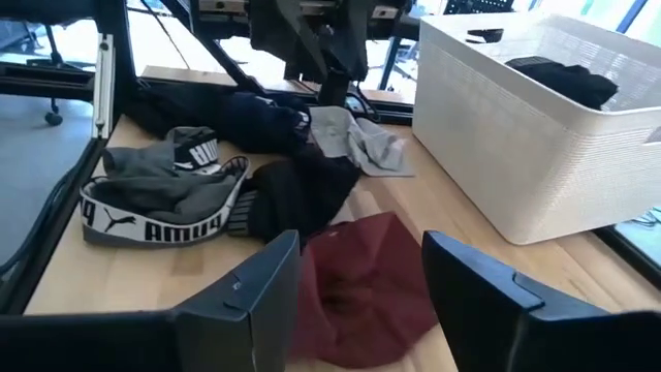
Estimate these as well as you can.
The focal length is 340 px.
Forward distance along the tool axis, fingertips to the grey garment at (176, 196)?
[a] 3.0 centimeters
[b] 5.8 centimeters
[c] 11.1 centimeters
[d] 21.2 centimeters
d
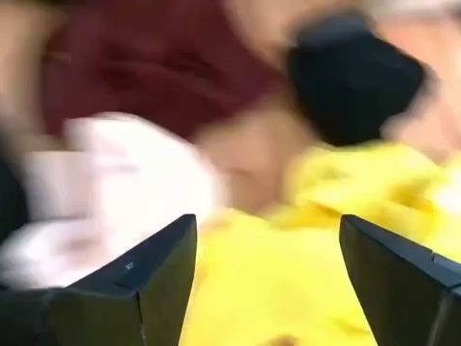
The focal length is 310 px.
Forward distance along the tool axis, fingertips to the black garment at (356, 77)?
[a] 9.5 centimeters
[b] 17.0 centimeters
b
